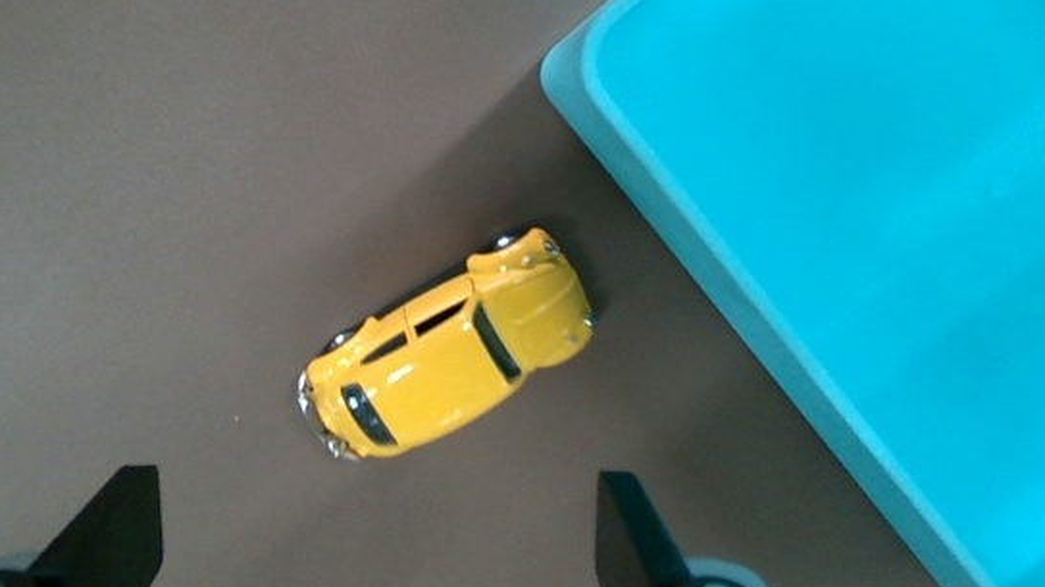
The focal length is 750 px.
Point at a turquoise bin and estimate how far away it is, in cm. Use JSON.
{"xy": [811, 89], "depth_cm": 27.4}
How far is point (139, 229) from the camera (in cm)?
26.5
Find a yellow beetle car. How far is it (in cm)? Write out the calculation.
Pixel: (426, 366)
Edges: (411, 295), (482, 414)
Size in the image = √((482 − 411)² + (414 − 295)²) = 139 px
Real size ≈ 4.8 cm
Distance from the camera = focal length × real size ÷ size in the image = 750 × 4.8 ÷ 139 = 25.9 cm
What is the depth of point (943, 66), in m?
0.276
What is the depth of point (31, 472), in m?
0.275
